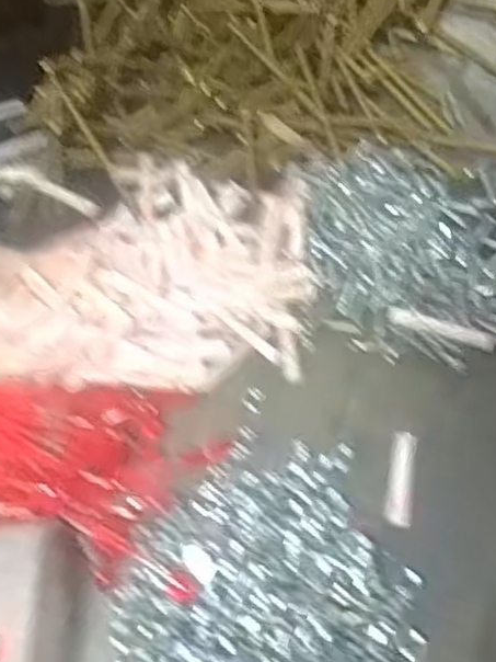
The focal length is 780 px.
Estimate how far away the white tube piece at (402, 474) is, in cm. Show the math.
Edges: (403, 431), (396, 528)
Physical span: about 3.0 cm
Span in pixels = sqrt((403 - 396)^2 + (528 - 431)^2) = 97 px
Distance from the camera = focal length * physical span / span in pixels = 780 * 3.0 / 97 = 24.1 cm
